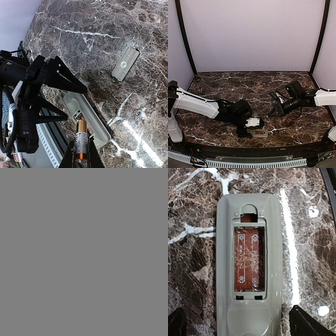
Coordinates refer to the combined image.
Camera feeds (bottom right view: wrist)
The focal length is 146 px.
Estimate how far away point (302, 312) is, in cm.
7.8
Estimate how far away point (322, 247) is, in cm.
11.3
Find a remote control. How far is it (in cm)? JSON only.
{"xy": [247, 305], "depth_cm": 9.2}
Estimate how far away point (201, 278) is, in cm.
11.9
